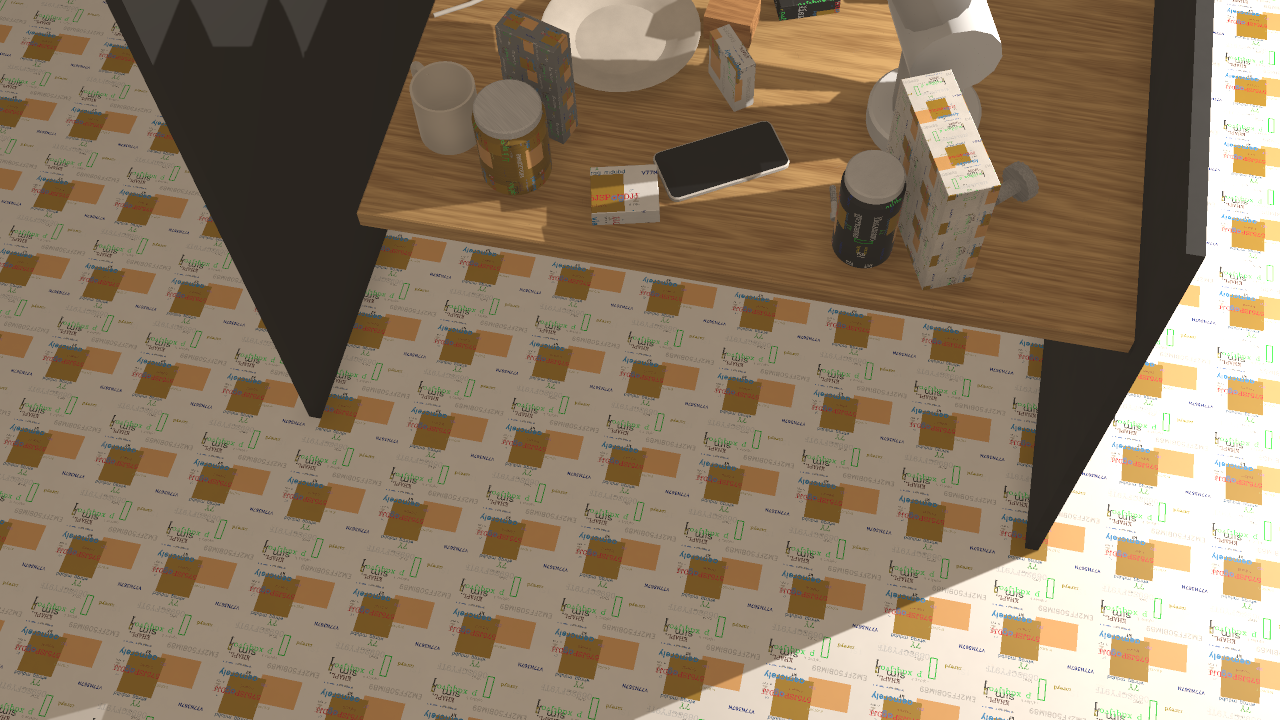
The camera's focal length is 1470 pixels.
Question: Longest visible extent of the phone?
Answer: 0.16 m

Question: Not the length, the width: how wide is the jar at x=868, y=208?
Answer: 0.07 m

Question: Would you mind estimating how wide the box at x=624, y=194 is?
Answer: 0.08 m

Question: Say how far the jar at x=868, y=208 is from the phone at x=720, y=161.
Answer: 0.25 m

